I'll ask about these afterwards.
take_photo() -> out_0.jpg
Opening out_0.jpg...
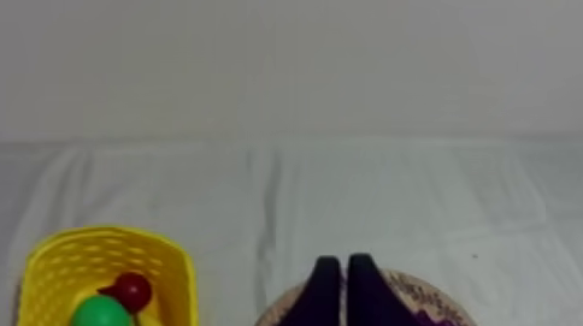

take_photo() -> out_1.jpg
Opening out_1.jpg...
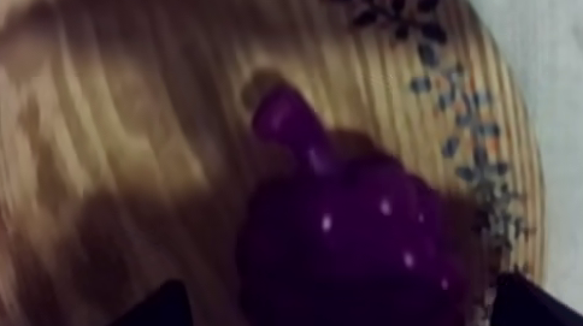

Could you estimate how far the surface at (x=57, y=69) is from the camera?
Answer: Maybe 17 centimetres.
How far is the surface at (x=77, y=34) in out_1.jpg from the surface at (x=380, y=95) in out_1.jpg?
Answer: roughly 12 centimetres
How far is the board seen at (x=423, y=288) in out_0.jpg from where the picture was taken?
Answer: Roughly 63 centimetres from the viewpoint.
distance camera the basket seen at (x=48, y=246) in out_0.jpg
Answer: That's 46 centimetres.
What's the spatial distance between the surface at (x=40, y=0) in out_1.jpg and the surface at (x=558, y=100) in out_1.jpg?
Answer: Best guess: 21 centimetres.
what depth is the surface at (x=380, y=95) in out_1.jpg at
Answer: About 16 centimetres from the camera.
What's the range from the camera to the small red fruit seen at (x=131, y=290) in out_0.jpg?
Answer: Roughly 52 centimetres from the viewpoint.
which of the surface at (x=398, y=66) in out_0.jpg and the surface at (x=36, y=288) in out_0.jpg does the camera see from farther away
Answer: The surface at (x=398, y=66) in out_0.jpg is deeper.
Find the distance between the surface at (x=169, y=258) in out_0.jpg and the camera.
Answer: It's roughly 52 centimetres from the lens.
